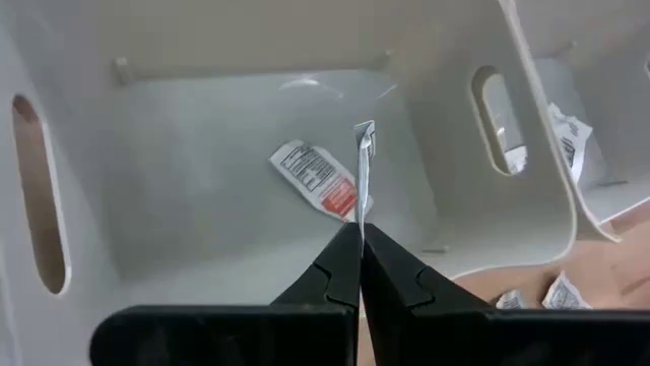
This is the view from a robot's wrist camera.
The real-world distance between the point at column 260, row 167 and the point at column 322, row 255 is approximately 104 mm.
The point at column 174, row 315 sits 34 mm from the camera.
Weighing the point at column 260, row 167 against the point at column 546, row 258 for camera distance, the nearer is the point at column 546, row 258.
